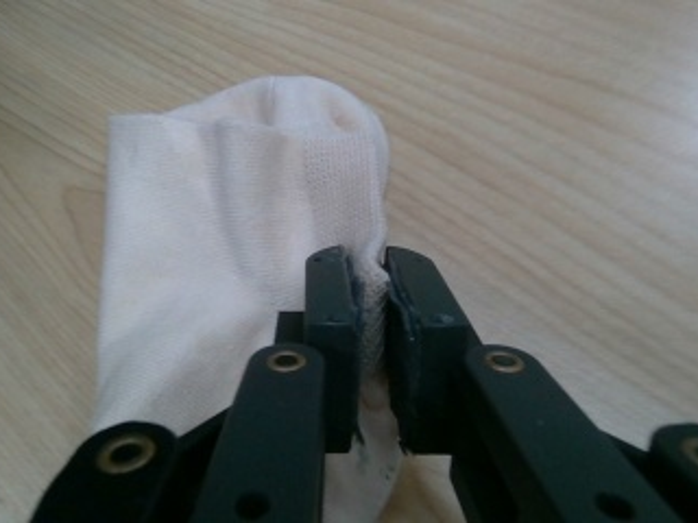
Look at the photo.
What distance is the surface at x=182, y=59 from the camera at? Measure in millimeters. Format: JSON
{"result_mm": 166}
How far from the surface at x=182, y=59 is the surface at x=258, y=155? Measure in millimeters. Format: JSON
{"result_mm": 83}
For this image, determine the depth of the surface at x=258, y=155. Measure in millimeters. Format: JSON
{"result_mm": 110}
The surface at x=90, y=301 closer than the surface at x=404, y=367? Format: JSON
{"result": false}
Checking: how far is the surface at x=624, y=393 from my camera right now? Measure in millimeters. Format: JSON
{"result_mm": 107}
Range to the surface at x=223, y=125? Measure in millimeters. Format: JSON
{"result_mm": 116}
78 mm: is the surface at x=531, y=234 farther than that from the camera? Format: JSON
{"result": true}
